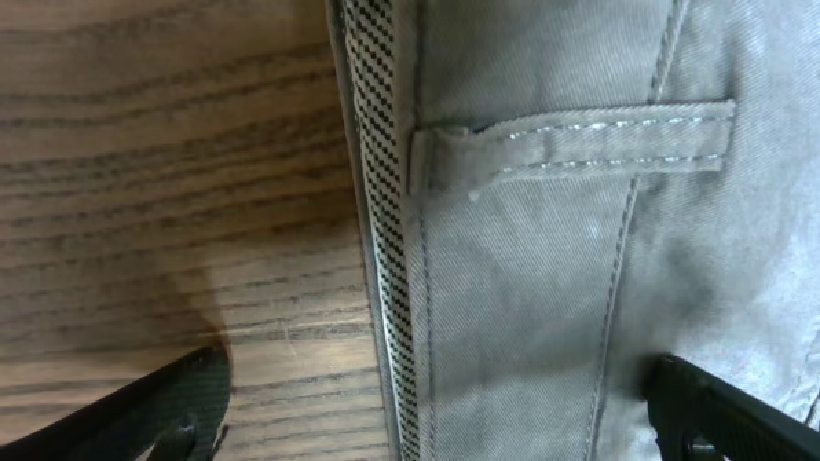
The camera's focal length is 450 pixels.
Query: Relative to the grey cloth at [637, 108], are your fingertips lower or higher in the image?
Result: In the image, the fingertips appear lower than the grey cloth at [637, 108].
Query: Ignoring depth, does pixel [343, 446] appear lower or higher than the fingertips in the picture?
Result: In the picture, pixel [343, 446] appears lower than the fingertips.
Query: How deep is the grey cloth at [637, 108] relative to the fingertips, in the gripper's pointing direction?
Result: Looking down the gripper's axis, the fingertips are behind the grey cloth at [637, 108] by 0.007 metres.
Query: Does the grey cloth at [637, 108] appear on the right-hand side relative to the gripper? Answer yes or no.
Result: Yes
